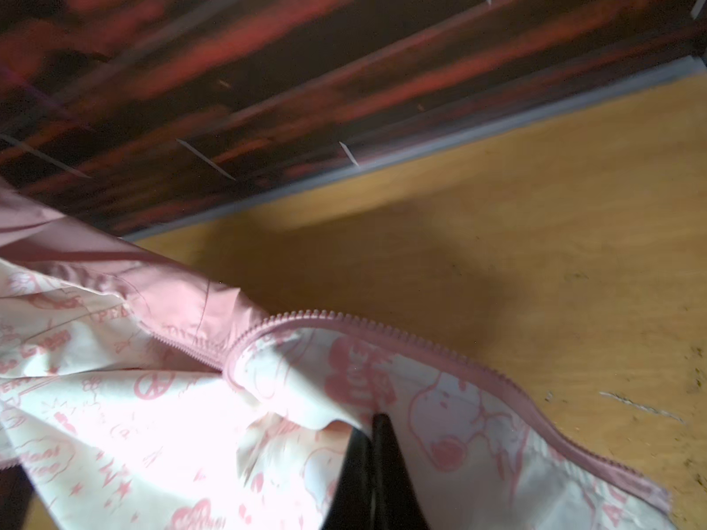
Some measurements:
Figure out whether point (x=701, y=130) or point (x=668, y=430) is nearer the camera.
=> point (x=668, y=430)
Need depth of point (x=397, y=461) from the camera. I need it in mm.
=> 71
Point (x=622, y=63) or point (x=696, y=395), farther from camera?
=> point (x=622, y=63)
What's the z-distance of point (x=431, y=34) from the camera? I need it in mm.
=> 331
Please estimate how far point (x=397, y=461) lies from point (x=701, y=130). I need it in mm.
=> 495
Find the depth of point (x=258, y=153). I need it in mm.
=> 500
